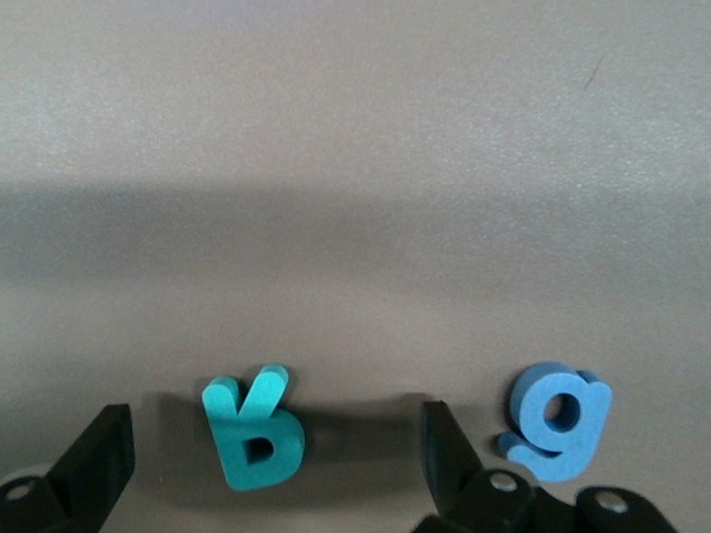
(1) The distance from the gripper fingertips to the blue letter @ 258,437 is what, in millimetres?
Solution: 18mm
